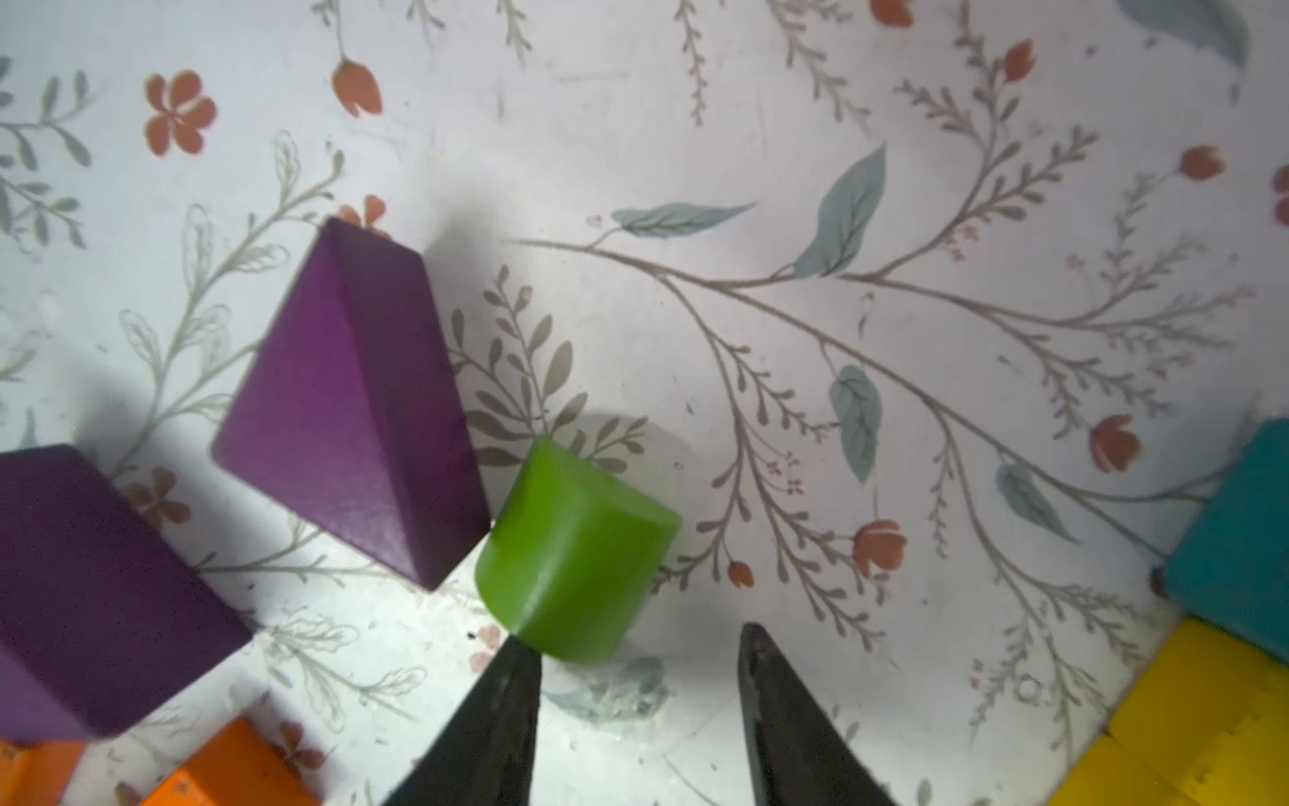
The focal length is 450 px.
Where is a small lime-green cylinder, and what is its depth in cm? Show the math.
Location: (575, 549)
Opposite edges: (496, 520), (648, 597)
Apparent span = sqrt((648 - 496)^2 + (597 - 520)^2) = 170 px
True span ≈ 3.4 cm
Depth = focal length * true span / apparent span = 450 * 3.4 / 170 = 9.0 cm
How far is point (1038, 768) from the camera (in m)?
0.102
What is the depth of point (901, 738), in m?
0.102
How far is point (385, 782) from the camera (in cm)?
10.6
